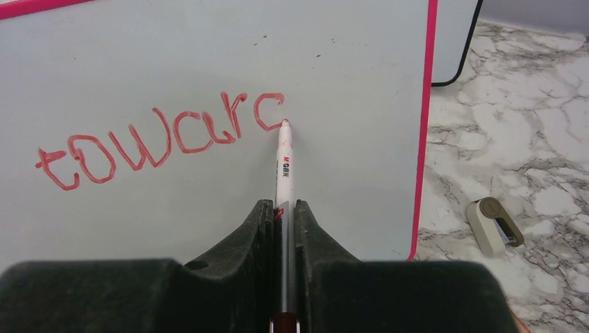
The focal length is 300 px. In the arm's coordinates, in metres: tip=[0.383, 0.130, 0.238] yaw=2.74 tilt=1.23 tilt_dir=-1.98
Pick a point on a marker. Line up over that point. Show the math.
Marker: pixel (285, 230)
Where the gripper would land: (288, 249)
Offset right in the picture ≈ 0.000 m
Offset up in the picture ≈ -0.017 m, ignoring height (the point only appears above the landing spot because of the viewpoint)
Picture right, in the arm's axes = (cos(yaw), sin(yaw)) = (cos(2.74), sin(2.74)) = (-0.920, 0.391)
Picture up, in the arm's axes = (-sin(yaw), cos(yaw)) = (-0.391, -0.920)
Move = offset right × picture right + offset up × picture up = 0.000 × (-0.920, 0.391) + (-0.017) × (-0.391, -0.920) = (0.007, 0.016) m
Target = tip + move = (0.383, 0.130) + (0.007, 0.016) = (0.390, 0.146) m
Length of the move = √(0.007² + 0.016²) = 0.017 m
Lined up before moving (within 0.02 m)? 0.017 < 0.02, so yes
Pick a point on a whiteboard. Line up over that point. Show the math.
Whiteboard: pixel (113, 65)
Where the gripper would land: (288, 249)
Offset right in the picture ≈ -0.090 m
Offset up in the picture ≈ 0.072 m
Picture right, in the arm's axes = (cos(yaw), sin(yaw)) = (cos(2.74), sin(2.74)) = (-0.920, 0.391)
Picture up, in the arm's axes = (-sin(yaw), cos(yaw)) = (-0.391, -0.920)
Move = offset right × picture right + offset up × picture up = -0.090 × (-0.920, 0.391) + 0.072 × (-0.391, -0.920) = (0.055, -0.101) m
Target = tip + move = (0.383, 0.130) + (0.055, -0.101) = (0.438, 0.029) m
Length of the move = √(0.055² + (-0.101)²) = 0.115 m
Lined up before moving (within 0.02 m)? 0.115 ≥ 0.02, so no
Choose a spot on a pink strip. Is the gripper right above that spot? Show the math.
Pink strip: pixel (428, 55)
Where the gripper would land: (288, 249)
Offset right in the picture ≈ 0.088 m
Offset up in the picture ≈ 0.097 m
Picture right, in the arm's axes = (cos(yaw), sin(yaw)) = (cos(2.74), sin(2.74)) = (-0.920, 0.391)
Picture up, in the arm's axes = (-sin(yaw), cos(yaw)) = (-0.391, -0.920)
Move = offset right × picture right + offset up × picture up = 0.088 × (-0.920, 0.391) + 0.097 × (-0.391, -0.920) = (-0.119, -0.055) m
Target = tip + move = (0.383, 0.130) + (-0.119, -0.055) = (0.264, 0.075) m
Length of the move = √((-0.119)² + (-0.055)²) = 0.131 m
Lined up (within 0.02 m)? 0.131 ≥ 0.02, so no
